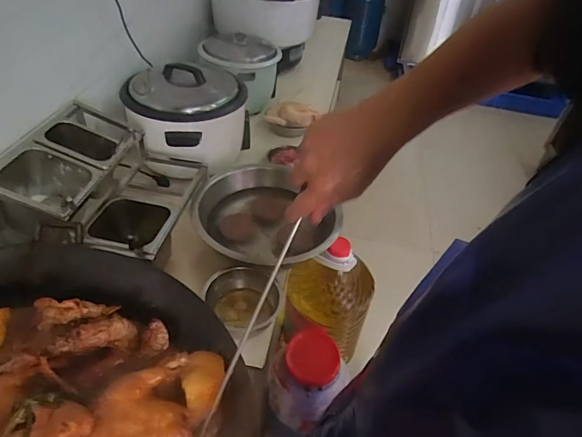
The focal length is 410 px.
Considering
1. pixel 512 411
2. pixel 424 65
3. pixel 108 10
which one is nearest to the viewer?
pixel 512 411

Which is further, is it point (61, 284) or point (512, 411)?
point (61, 284)

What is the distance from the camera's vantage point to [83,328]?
1.926 feet

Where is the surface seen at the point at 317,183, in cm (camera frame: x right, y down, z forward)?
(2.7, -3.6, 41.9)

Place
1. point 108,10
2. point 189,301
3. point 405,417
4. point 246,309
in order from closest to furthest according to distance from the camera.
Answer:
point 405,417 < point 189,301 < point 246,309 < point 108,10

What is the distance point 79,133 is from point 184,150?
0.28 m

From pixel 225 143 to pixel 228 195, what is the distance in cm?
24.4

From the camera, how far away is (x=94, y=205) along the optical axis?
110.2cm

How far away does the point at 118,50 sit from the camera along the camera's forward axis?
4.299ft

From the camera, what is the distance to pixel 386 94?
0.41 meters

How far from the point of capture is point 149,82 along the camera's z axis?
4.120 feet

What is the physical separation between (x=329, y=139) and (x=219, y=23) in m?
2.06

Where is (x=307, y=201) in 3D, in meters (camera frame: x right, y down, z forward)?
(0.018, -0.018, 0.438)

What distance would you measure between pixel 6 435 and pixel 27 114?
112.2cm

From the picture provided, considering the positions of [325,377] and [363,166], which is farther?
[325,377]

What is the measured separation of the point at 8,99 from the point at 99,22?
0.36 meters

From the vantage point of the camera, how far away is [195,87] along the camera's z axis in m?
1.24

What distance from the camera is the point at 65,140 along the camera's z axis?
3.524 feet

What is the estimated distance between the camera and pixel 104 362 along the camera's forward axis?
598mm

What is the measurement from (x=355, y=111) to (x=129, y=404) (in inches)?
16.86

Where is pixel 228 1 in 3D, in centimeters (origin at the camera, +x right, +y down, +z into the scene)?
(-29.7, -103.1, 195.2)

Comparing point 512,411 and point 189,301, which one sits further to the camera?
point 189,301

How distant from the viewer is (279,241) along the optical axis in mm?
1136
